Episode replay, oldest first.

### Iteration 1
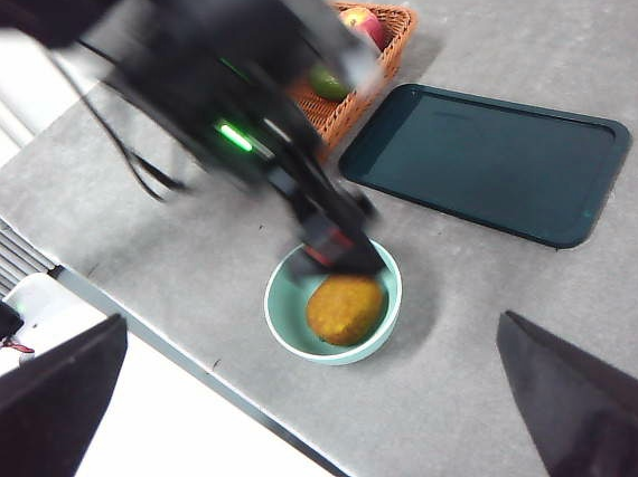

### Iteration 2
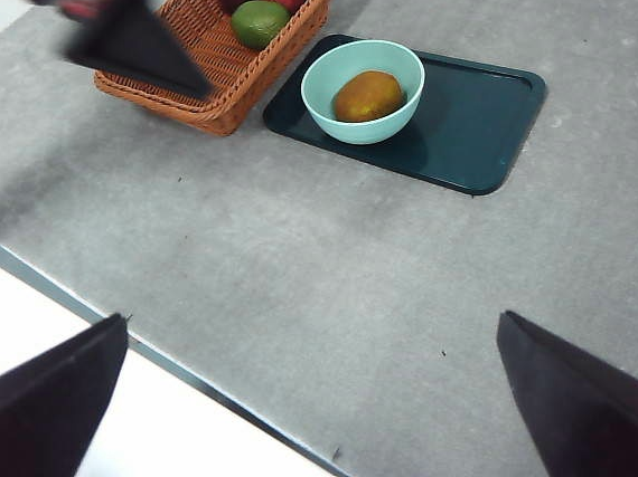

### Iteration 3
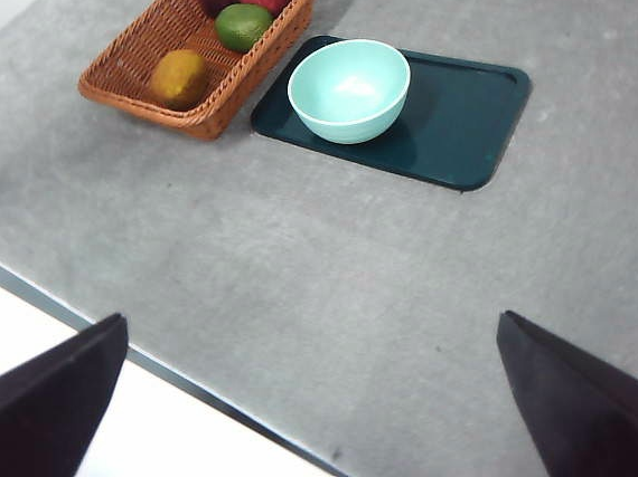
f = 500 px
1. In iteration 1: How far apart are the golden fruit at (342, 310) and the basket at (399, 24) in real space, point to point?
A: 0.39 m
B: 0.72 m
A: 0.39 m
